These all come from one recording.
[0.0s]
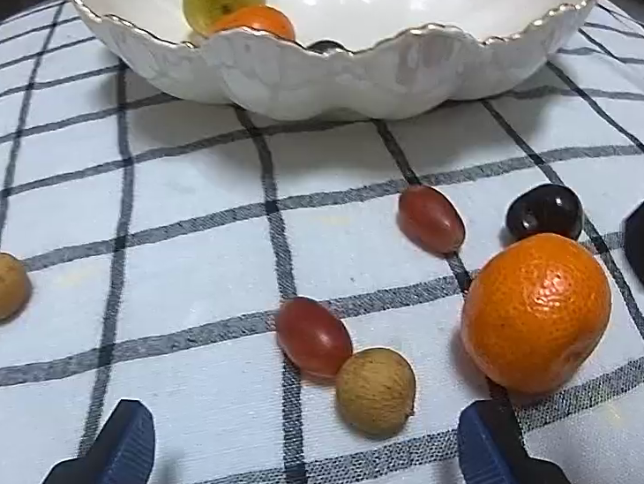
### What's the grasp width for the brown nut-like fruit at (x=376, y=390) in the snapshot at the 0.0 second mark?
Just about 0.022 metres.

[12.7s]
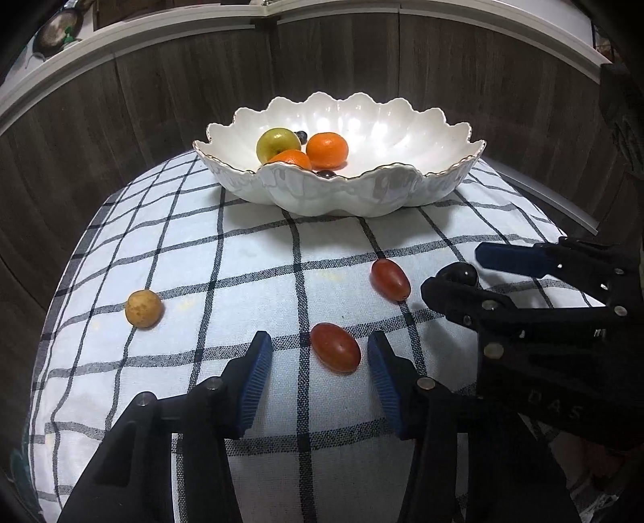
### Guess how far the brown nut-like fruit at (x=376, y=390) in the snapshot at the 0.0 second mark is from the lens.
The camera is 0.137 metres from the brown nut-like fruit at (x=376, y=390) in the snapshot at the 0.0 second mark.

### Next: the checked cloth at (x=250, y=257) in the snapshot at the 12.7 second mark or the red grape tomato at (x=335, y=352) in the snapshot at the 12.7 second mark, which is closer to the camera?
I'd say the red grape tomato.

